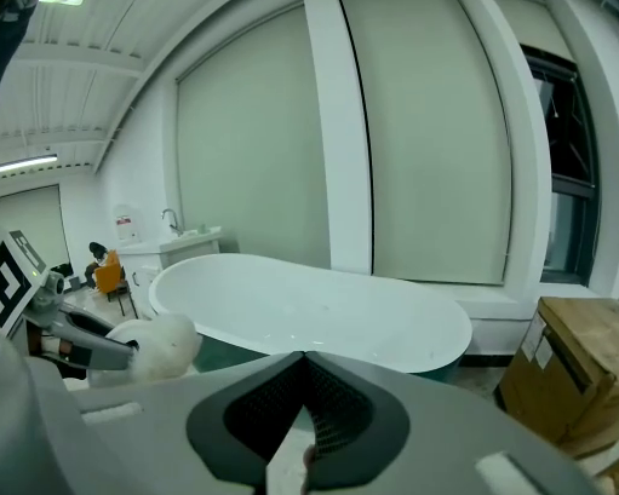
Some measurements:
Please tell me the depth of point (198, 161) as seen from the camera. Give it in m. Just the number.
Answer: 1.394
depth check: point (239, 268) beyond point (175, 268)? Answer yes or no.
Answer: Yes.
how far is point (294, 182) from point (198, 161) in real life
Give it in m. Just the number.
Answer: 0.992
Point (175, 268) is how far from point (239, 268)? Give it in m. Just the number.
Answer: 0.359
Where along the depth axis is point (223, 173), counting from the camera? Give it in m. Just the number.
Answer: 1.299
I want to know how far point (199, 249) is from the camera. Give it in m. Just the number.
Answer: 1.094
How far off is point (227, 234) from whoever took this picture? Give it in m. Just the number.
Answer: 1.402
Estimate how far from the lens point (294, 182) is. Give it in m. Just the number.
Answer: 1.090
